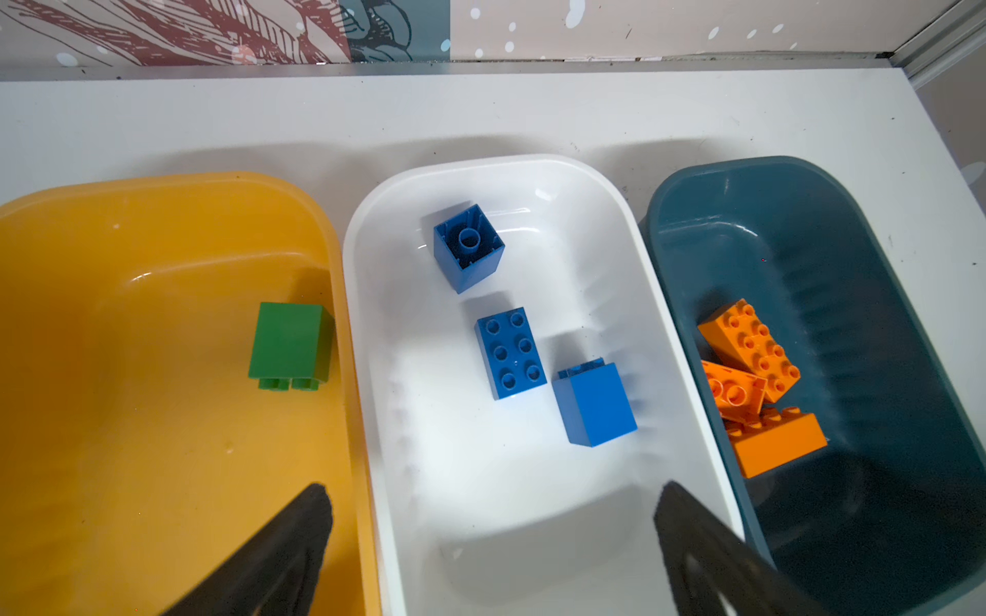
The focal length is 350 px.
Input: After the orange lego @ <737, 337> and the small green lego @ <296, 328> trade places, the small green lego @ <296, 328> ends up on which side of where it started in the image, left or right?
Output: Right
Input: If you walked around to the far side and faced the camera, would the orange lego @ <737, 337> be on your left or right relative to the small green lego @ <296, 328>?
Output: Left
